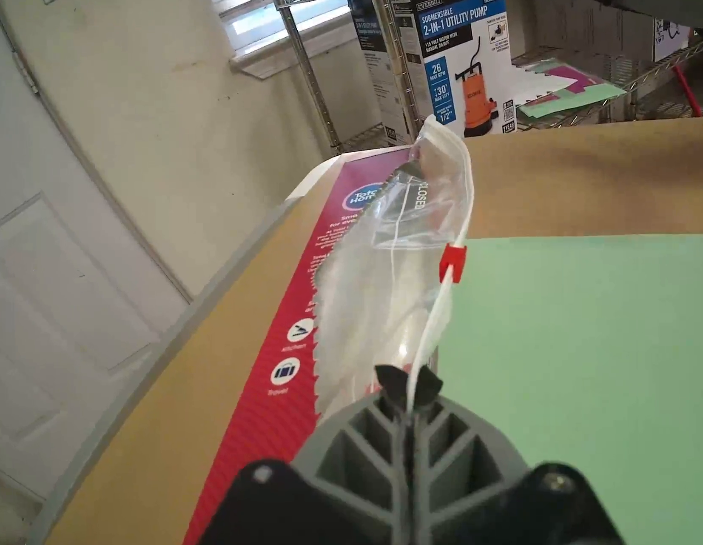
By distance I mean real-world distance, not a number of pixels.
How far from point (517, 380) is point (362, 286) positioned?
0.105m

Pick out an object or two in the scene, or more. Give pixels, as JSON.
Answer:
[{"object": "small red slider", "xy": [453, 263]}, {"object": "clear ziplock bag", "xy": [388, 274]}]

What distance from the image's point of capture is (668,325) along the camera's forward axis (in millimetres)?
204

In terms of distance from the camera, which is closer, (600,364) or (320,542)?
(320,542)

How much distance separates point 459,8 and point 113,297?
1.054m

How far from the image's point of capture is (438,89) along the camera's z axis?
713mm

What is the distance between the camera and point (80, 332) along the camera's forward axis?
3.620ft

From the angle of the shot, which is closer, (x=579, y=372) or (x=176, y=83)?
(x=579, y=372)

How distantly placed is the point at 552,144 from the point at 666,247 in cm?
19.8

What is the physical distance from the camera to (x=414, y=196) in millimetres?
241

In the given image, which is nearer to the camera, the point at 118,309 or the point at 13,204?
the point at 13,204

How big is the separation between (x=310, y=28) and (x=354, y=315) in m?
0.975

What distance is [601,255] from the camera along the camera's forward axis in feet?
0.866

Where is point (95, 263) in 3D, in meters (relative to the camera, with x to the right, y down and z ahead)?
(-0.644, -0.023, 1.045)

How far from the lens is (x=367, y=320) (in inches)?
6.66

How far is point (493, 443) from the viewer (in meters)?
0.085

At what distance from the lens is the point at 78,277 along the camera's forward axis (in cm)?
104.2

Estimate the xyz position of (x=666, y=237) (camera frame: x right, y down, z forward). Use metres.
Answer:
(0.220, -0.026, 0.255)
